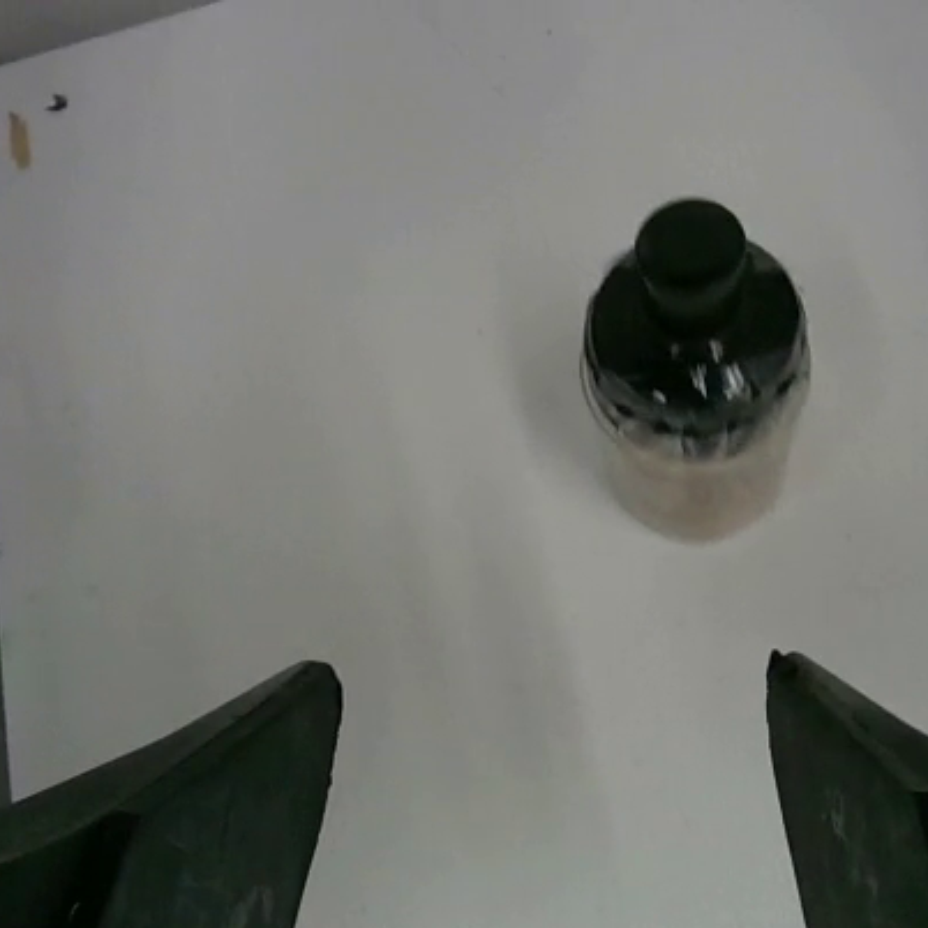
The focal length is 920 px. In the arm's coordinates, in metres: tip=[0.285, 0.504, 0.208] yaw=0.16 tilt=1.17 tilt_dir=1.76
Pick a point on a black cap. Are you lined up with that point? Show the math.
Black cap: at (689, 243)
Going straight down, the gripper lands at: (610, 763)
Error right in the image ≈ 0.026 m
Error up in the image ≈ 0.101 m
Image right, in the arm's axes = (cos(yaw), sin(yaw)) = (cos(0.16), sin(0.16)) = (0.987, 0.159)
Image up, in the arm's axes = (-sin(yaw), cos(yaw)) = (-0.159, 0.987)
Move = error right * image right + error up * image up = 0.026 * (0.987, 0.159) + 0.101 * (-0.159, 0.987) = (0.010, 0.104) m
Target = tip + move = (0.285, 0.504) + (0.010, 0.104) = (0.295, 0.608) m
Distance to move = sqrt(0.010^2 + 0.104^2) = 0.104 m
Lined up (within 0.02 m)? 0.104 >= 0.02, so no
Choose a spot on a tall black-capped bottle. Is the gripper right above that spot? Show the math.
Tall black-capped bottle: at (696, 328)
Going straight down, the gripper lands at: (610, 763)
Error right in the image ≈ 0.029 m
Error up in the image ≈ 0.091 m
Image right, in the arm's axes = (cos(yaw), sin(yaw)) = (cos(0.16), sin(0.16)) = (0.987, 0.159)
Image up, in the arm's axes = (-sin(yaw), cos(yaw)) = (-0.159, 0.987)
Move = error right * image right + error up * image up = 0.029 * (0.987, 0.159) + 0.091 * (-0.159, 0.987) = (0.014, 0.094) m
Target = tip + move = (0.285, 0.504) + (0.014, 0.094) = (0.299, 0.598) m
Distance to move = sqrt(0.014^2 + 0.094^2) = 0.095 m
Lined up (within 0.02 m)? 0.095 >= 0.02, so no
